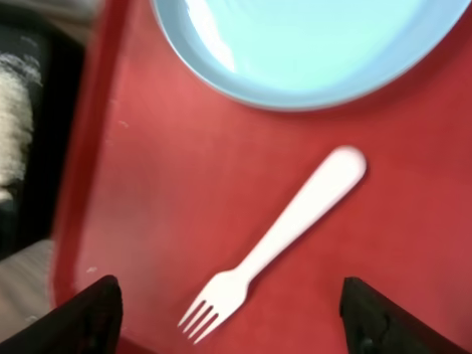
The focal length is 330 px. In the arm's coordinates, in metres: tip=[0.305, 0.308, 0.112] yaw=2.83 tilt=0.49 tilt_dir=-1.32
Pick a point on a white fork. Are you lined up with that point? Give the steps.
White fork: at (284, 233)
Going straight down, the gripper lands at: (281, 224)
Error right in the image ≈ 0.002 m
Error up in the image ≈ -0.006 m
Image right, in the arm's axes = (cos(yaw), sin(yaw)) = (cos(2.83), sin(2.83)) = (-0.952, 0.307)
Image up, in the arm's axes = (-sin(yaw), cos(yaw)) = (-0.307, -0.952)
Move = error right × image right + error up × image up = 0.002 × (-0.952, 0.307) + (-0.006) × (-0.307, -0.952) = (0.000, 0.006) m
Goal = tip + move = (0.305, 0.308) + (0.000, 0.006) = (0.305, 0.314) m
Distance to move = √(0.000² + 0.006²) = 0.006 m
Lined up (within 0.02 m)? 0.006 < 0.02, so yes
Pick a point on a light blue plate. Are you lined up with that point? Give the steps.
Light blue plate: at (315, 42)
Going straight down, the gripper lands at: (281, 224)
Error right in the image ≈ 0.020 m
Error up in the image ≈ 0.110 m
Image right, in the arm's axes = (cos(yaw), sin(yaw)) = (cos(2.83), sin(2.83)) = (-0.952, 0.307)
Image up, in the arm's axes = (-sin(yaw), cos(yaw)) = (-0.307, -0.952)
Move = error right × image right + error up × image up = 0.020 × (-0.952, 0.307) + 0.110 × (-0.307, -0.952) = (-0.053, -0.099) m
Goal = tip + move = (0.305, 0.308) + (-0.053, -0.099) = (0.252, 0.209) m
Distance to move = √((-0.053)² + (-0.099)²) = 0.112 m
Lined up (within 0.02 m)? 0.112 ≥ 0.02, so no
